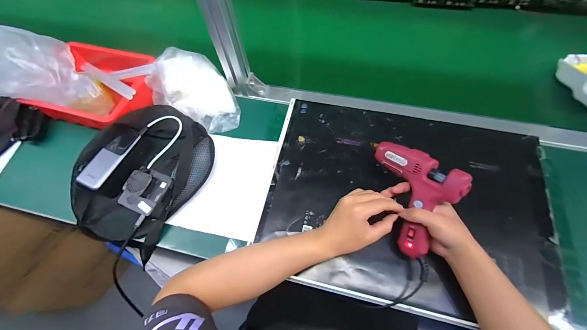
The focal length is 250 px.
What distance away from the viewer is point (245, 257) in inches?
14.94

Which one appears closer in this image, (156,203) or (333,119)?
(156,203)

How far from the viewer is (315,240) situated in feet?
1.211

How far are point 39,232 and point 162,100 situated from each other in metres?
0.657

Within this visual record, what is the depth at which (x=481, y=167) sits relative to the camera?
47.5 cm

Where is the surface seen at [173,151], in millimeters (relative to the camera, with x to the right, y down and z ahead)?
(-250, -27, 514)

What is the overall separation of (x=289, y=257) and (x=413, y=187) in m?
0.220

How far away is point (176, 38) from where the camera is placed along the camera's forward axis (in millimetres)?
1246

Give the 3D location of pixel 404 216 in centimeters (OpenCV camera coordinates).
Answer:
(16.6, 7.7, 36.8)

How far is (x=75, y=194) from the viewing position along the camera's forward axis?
46.1 cm

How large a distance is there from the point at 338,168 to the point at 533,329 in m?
0.339

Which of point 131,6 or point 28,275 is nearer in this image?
point 28,275

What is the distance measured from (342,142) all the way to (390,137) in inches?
3.85

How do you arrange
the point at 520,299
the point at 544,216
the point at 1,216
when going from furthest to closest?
1. the point at 1,216
2. the point at 544,216
3. the point at 520,299

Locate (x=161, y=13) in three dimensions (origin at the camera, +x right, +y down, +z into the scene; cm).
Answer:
(-62.0, -71.3, 116.2)

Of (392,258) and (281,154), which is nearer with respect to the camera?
(392,258)

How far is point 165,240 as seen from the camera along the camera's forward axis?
442 millimetres

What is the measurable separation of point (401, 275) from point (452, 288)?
0.076 metres

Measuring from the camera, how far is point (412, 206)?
37.9 cm

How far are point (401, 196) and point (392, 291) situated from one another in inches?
5.79

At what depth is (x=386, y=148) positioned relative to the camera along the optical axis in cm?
41.9

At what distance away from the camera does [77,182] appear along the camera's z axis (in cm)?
45.7

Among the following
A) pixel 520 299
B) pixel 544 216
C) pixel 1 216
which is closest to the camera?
pixel 520 299
